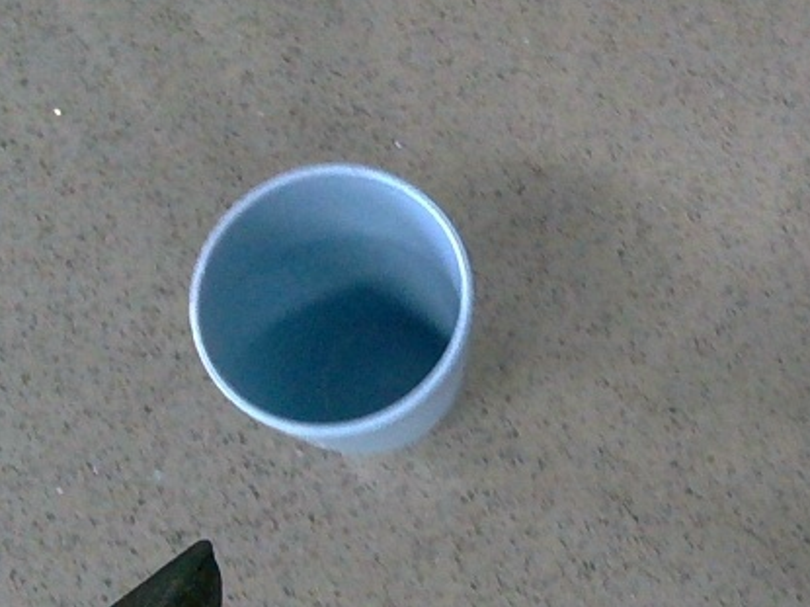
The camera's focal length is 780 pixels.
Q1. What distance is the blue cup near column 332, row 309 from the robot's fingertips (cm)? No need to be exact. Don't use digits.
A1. twenty-one centimetres

